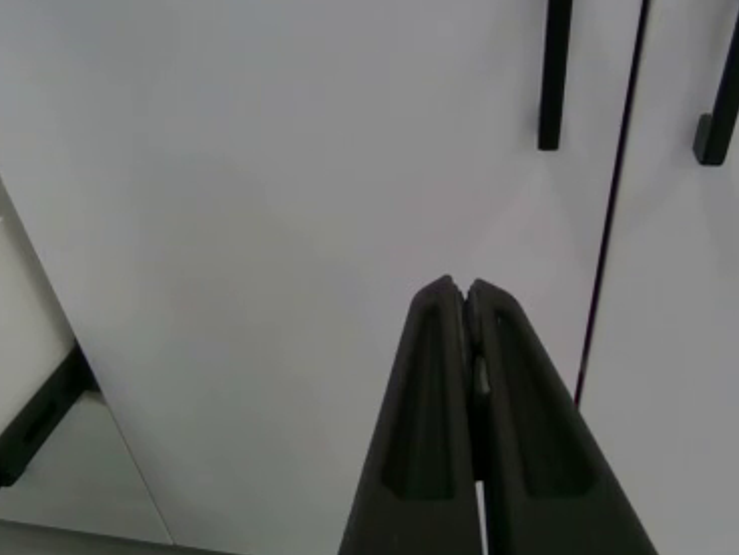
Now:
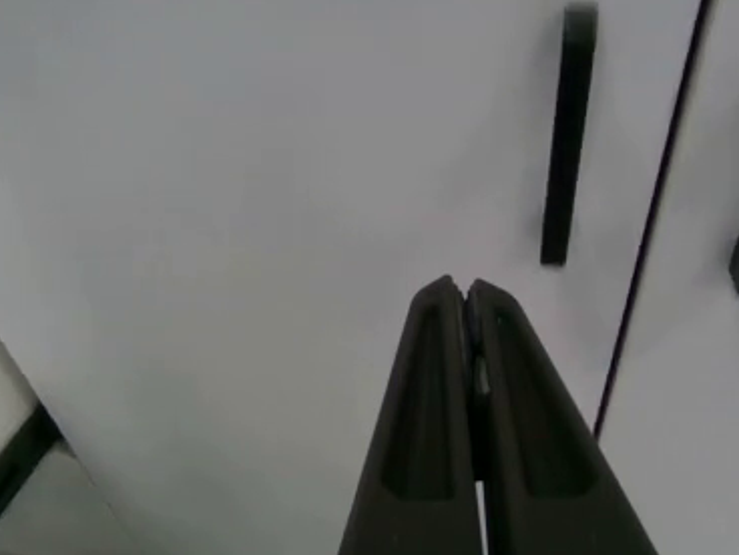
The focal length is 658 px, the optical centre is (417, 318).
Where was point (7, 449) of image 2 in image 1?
[44, 386]
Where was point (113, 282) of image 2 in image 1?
[159, 203]
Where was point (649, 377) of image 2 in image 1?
[632, 264]
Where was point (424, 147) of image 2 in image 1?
[438, 50]
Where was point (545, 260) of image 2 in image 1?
[541, 147]
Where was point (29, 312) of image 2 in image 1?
[77, 242]
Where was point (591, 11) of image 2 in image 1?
out of view
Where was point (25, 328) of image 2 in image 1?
[71, 260]
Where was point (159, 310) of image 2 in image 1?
[199, 229]
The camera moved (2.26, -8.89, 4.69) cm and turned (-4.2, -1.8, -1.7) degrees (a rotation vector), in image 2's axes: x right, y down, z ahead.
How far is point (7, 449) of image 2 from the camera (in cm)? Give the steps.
Match in image 1: (44, 386)
Lens distortion: small
Corrected for the turn = (44, 386) rotated by (4.2, 1.8, 1.7) degrees = (71, 326)
Shift in y = 326 − 449 = -123 px
Pixels from centre = 326 − 318 = 8 px
Depth = (focal length × move down − pixels from centre × move ahead) ÷ shift = (658 × (-8.89) − 8 × 4.69) ÷ (-123) = (-5849.62 − 37.52) ÷ (-123) = -5887.14 ÷ (-123) = 47.9 cm
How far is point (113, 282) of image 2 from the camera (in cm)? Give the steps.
Match in image 1: (159, 203)
Lens distortion: small
Corrected for the turn = (159, 203) rotated by (4.2, 1.8, 1.7) degrees = (183, 147)
Shift in y = 147 − 282 = -135 px
Pixels from centre = 147 − 318 = -171 px
Depth = (focal length × move down − pixels from centre × move ahead) ÷ shift = (658 × (-8.89) − (-171) × 4.69) ÷ (-135) = (-5849.62 − (-801.99)) ÷ (-135) = -5047.63 ÷ (-135) = 37.4 cm
